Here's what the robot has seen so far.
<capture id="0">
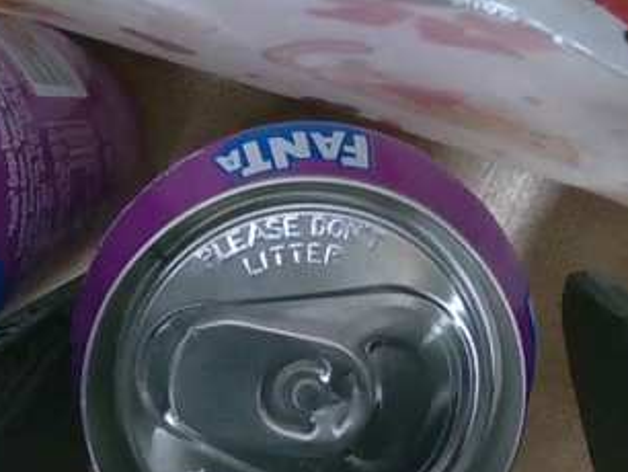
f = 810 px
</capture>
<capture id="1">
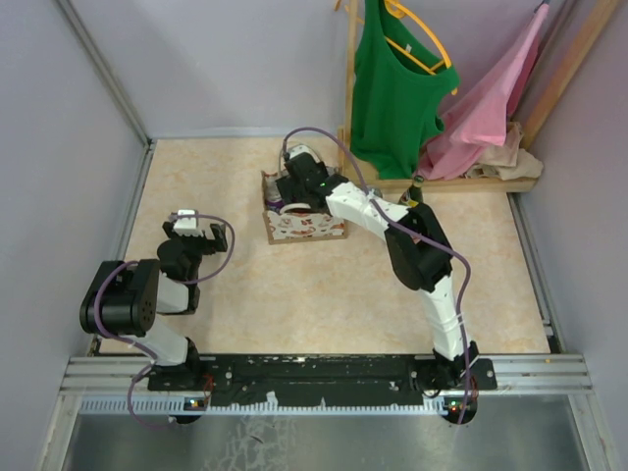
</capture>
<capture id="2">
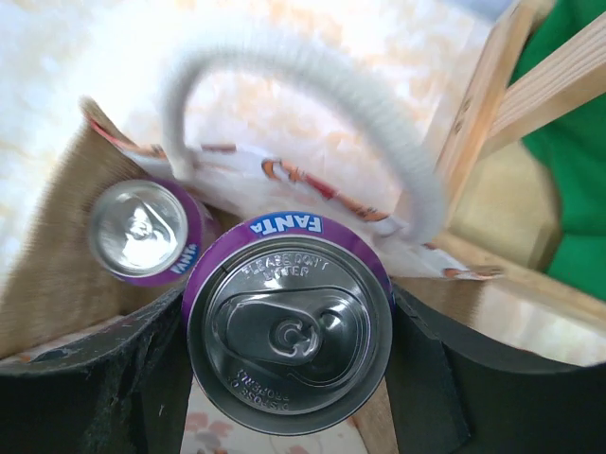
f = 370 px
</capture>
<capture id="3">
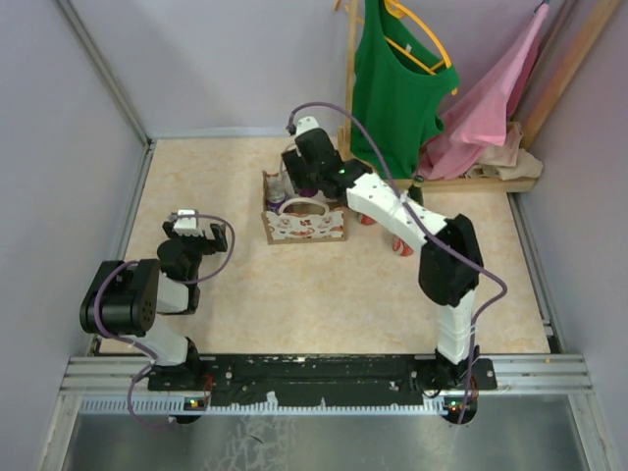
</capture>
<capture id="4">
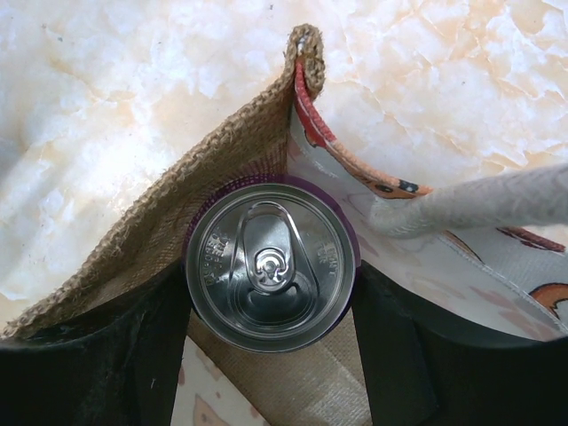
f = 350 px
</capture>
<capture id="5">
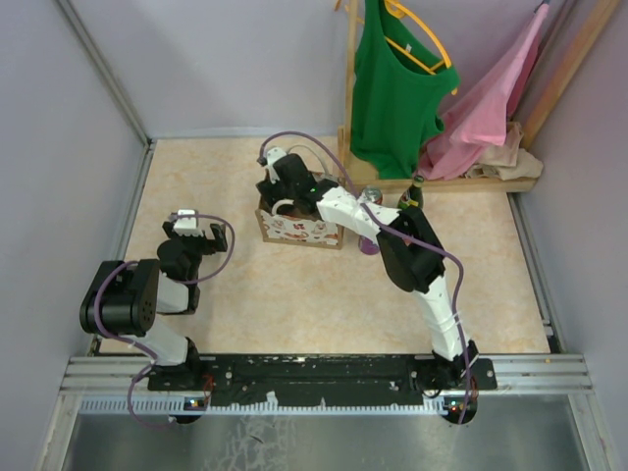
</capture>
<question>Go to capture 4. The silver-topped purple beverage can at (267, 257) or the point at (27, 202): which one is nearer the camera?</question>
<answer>the silver-topped purple beverage can at (267, 257)</answer>
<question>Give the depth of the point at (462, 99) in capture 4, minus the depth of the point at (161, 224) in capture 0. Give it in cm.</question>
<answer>12.9 cm</answer>
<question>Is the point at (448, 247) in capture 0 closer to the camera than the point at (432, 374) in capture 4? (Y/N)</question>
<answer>N</answer>
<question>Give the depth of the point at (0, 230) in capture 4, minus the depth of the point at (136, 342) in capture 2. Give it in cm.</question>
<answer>14.7 cm</answer>
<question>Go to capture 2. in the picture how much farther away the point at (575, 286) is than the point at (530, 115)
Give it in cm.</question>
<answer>6.1 cm</answer>
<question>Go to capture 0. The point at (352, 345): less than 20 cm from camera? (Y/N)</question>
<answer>Y</answer>
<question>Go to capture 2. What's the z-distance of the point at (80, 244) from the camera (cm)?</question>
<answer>20.1 cm</answer>
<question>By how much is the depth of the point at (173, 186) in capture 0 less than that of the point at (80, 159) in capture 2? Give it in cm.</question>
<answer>7.4 cm</answer>
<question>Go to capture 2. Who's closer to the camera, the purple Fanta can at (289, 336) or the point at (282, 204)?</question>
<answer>the purple Fanta can at (289, 336)</answer>
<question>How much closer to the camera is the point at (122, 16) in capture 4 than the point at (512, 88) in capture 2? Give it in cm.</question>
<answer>5.2 cm</answer>
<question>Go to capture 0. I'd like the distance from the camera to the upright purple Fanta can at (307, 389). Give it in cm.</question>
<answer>9.8 cm</answer>
